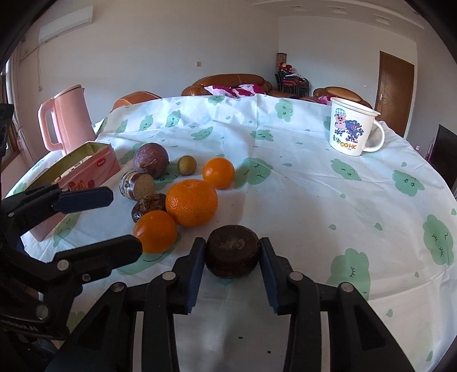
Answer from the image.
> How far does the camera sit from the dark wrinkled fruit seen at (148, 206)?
14.9 centimeters
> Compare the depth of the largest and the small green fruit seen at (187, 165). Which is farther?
The small green fruit
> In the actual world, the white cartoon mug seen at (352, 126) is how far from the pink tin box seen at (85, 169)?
43.3 centimeters
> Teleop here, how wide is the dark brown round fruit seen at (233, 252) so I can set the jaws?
3.5 centimeters
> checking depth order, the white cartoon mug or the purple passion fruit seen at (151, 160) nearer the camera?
The purple passion fruit
